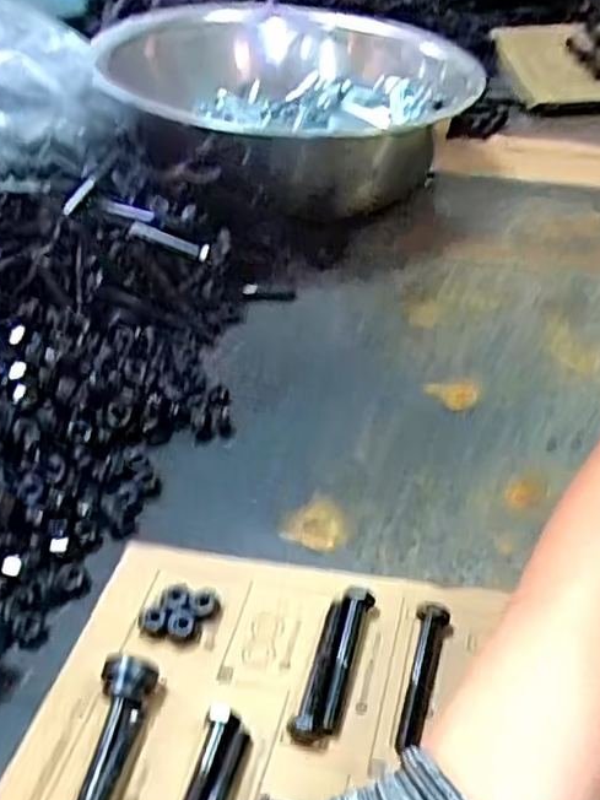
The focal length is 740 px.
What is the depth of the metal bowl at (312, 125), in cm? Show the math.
Opposite edges: (93, 38), (476, 103)
Real span ≈ 39.0 cm
Span in pixels = sqrt((476 - 93)^2 + (103 - 38)^2) = 388 px
Depth = focal length * real span / span in pixels = 740 * 39.0 / 388 = 74.4 cm
